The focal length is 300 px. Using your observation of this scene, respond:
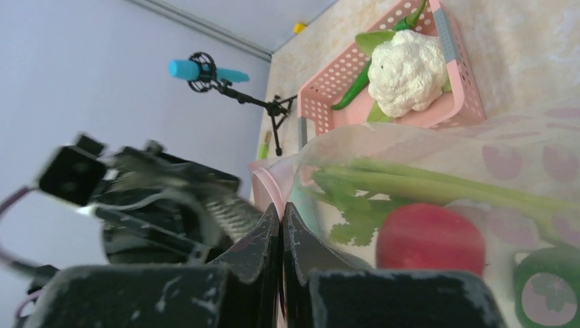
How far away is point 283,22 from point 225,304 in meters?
0.938

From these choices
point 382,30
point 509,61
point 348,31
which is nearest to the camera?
point 509,61

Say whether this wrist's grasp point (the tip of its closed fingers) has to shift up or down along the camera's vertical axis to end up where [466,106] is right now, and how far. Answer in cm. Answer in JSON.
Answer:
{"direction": "up", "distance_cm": 8.4}

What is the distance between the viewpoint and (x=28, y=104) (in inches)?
26.49

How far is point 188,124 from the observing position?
2.850 ft

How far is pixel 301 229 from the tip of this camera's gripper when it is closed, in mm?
45

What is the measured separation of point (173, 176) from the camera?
0.579 feet

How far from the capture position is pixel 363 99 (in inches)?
21.75

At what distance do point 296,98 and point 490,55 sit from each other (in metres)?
0.463

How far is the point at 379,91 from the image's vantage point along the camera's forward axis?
1.362ft

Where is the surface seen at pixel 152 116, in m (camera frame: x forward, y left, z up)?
(0.818, 0.382, 0.138)

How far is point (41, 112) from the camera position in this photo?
0.684 meters

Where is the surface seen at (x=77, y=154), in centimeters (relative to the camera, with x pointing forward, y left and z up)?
(24.2, 17.6, 0.9)

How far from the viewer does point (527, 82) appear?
1.084 ft

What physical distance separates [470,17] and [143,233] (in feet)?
1.577

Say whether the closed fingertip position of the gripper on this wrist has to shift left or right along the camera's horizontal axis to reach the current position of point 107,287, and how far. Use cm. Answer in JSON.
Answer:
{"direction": "left", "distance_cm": 1.6}

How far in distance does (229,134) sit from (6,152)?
1.730 ft

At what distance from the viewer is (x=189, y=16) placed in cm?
87.9

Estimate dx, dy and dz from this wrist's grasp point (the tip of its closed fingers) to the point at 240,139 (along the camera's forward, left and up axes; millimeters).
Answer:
(805, 157, 105)

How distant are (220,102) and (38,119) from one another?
0.453 metres

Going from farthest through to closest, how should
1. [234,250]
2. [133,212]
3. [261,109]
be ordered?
[261,109]
[133,212]
[234,250]

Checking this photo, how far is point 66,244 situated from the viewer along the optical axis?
68.5cm

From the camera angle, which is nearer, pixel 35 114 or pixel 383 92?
pixel 383 92

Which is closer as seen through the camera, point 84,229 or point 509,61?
point 509,61

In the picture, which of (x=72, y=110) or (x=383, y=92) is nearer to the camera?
(x=383, y=92)

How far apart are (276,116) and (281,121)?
2.1 cm

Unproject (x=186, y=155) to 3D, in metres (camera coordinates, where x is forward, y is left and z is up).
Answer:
(0.855, 0.301, 0.031)
